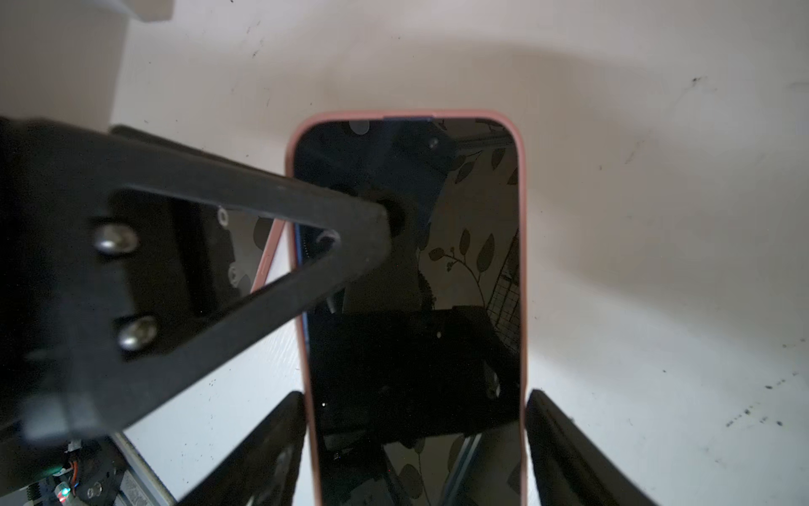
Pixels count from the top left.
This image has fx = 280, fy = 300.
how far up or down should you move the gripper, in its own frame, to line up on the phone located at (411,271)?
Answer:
43 millimetres up
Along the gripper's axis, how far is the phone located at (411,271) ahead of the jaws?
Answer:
11 millimetres
